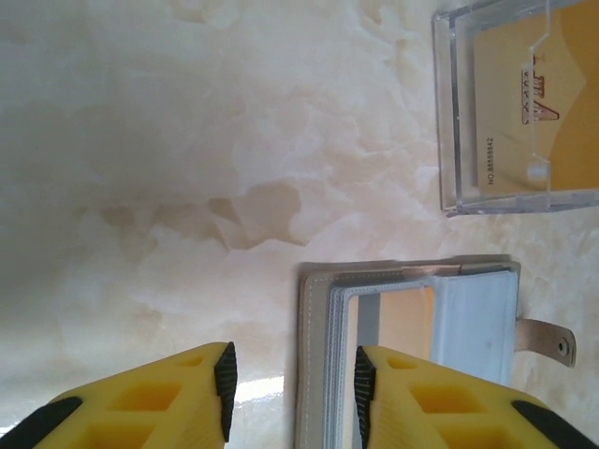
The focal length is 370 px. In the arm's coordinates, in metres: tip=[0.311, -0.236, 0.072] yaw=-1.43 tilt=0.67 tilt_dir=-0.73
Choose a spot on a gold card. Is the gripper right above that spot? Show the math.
Gold card: pixel (560, 91)
Spot straight below the gripper: (219, 310)
Offset right in the picture ≈ 0.141 m
Offset up in the picture ≈ 0.093 m
Picture right, in the arm's axes = (cos(yaw), sin(yaw)) = (cos(-1.43), sin(-1.43)) = (0.140, -0.990)
Picture up, in the arm's axes = (-sin(yaw), cos(yaw)) = (0.990, 0.140)
Move = offset right × picture right + offset up × picture up = 0.141 × (0.140, -0.990) + 0.093 × (0.990, 0.140) = (0.112, -0.127) m
Goal = tip + move = (0.311, -0.236) + (0.112, -0.127) = (0.423, -0.363) m
Length of the move = √(0.112² + (-0.127)²) = 0.169 m
Lined up (within 0.02 m)? 0.169 ≥ 0.02, so no
